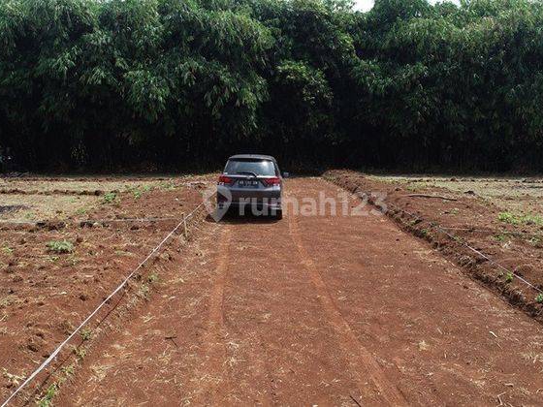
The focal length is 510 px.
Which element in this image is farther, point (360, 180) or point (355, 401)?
point (360, 180)

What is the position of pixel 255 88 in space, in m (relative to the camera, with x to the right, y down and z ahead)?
(-0.72, -5.25, 23.48)

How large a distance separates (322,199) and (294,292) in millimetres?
9414

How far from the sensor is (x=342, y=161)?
93.1 feet

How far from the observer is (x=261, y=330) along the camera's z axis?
5460mm

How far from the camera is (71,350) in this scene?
4788 mm

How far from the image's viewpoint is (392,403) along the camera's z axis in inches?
159

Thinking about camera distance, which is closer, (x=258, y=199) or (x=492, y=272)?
(x=492, y=272)

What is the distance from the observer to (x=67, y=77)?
22487 millimetres

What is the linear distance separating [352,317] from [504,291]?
2.32m

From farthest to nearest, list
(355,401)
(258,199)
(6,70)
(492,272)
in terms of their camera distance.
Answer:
(6,70), (258,199), (492,272), (355,401)

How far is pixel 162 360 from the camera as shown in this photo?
480cm

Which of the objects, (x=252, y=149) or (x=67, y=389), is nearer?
(x=67, y=389)

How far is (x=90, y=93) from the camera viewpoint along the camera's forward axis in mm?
22298

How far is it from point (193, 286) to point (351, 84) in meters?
21.9

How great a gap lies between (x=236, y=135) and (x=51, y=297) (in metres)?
18.5

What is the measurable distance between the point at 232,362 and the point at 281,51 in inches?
884

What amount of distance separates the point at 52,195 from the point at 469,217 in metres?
12.4

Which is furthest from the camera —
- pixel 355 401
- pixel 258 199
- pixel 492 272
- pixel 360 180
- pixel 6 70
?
pixel 6 70

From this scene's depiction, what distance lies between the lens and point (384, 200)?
14438 millimetres

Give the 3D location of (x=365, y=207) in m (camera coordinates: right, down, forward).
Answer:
(2.61, 0.12, 14.15)

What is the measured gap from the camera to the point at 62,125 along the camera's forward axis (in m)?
23.9

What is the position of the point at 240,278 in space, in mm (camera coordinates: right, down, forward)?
(-433, 1073, 7344)
